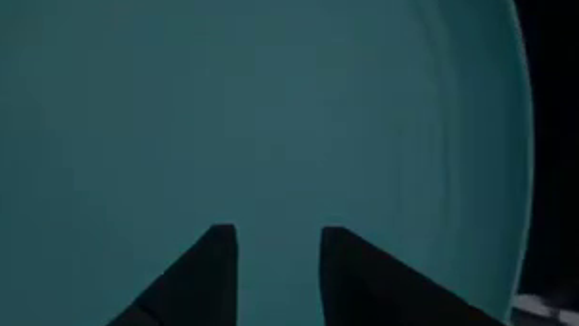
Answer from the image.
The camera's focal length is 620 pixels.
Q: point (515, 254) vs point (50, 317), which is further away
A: Point (515, 254)
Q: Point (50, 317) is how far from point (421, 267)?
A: 5.4 inches
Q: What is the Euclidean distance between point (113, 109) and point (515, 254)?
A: 6.2 inches
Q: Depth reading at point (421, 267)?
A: 9.4 inches
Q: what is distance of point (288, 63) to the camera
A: 8.3 inches
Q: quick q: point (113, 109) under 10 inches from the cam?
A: Yes
